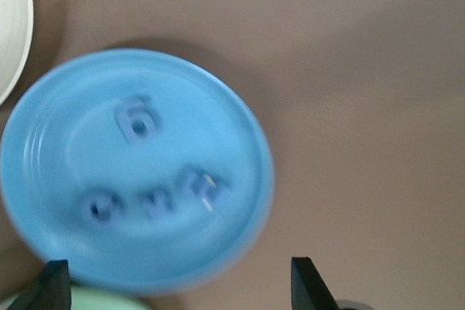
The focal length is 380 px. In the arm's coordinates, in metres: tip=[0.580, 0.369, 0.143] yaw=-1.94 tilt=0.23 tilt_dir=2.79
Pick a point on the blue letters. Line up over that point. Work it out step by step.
Blue letters: at (158, 204)
Spot straight below the gripper: (188, 146)
Offset right in the picture ~ -0.026 m
Offset up in the picture ~ -0.050 m
Picture right, in the arm's axes = (cos(yaw), sin(yaw)) = (cos(-1.94), sin(-1.94)) = (-0.361, -0.933)
Picture up, in the arm's axes = (-sin(yaw), cos(yaw)) = (0.933, -0.361)
Move = offset right * picture right + offset up * picture up = -0.026 * (-0.361, -0.933) + (-0.050) * (0.933, -0.361) = (-0.037, 0.042) m
New position = tip + move = (0.580, 0.369) + (-0.037, 0.042) = (0.543, 0.411) m
Distance to move = sqrt((-0.037)**2 + 0.042**2) = 0.056 m
Lined up before moving (within 0.02 m)? 0.056 >= 0.02, so no
